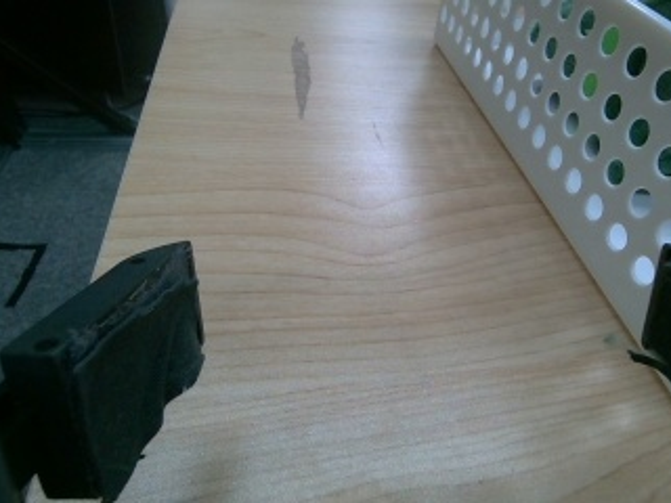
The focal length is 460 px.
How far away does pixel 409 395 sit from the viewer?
0.129m

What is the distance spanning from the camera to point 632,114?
13.8cm

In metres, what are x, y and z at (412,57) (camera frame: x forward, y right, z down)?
(0.283, 0.049, -0.122)

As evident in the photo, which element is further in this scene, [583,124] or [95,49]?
[95,49]

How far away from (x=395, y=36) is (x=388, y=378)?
251 mm

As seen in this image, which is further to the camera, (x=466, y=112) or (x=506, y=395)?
(x=466, y=112)

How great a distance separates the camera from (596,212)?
15.8 cm

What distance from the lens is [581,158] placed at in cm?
16.2

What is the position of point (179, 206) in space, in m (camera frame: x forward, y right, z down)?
(0.174, -0.057, -0.017)

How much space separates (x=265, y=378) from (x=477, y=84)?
0.195 meters

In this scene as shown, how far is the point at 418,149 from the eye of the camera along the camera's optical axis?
21.3 centimetres

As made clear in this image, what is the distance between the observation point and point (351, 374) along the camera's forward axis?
13.2 centimetres

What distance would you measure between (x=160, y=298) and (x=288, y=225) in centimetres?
9.9

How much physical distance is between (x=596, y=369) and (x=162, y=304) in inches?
5.14

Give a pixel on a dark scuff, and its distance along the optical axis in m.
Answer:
(300, 70), 0.257 m

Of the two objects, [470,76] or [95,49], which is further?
[95,49]

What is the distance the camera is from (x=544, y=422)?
125 mm

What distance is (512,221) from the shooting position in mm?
184
